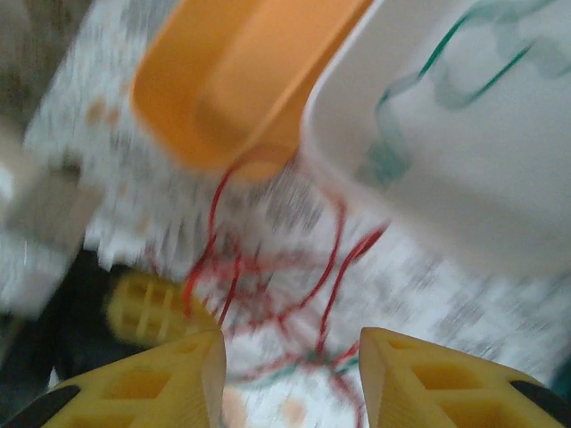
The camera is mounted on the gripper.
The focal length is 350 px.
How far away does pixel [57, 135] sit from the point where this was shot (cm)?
~47.0 centimeters.
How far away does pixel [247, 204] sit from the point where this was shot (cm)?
~29.5 centimeters.
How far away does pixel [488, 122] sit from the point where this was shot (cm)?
~21.9 centimeters.
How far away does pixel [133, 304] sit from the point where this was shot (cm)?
~17.6 centimeters.
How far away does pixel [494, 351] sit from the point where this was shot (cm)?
~19.2 centimeters.
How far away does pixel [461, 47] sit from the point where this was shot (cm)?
~23.6 centimeters.
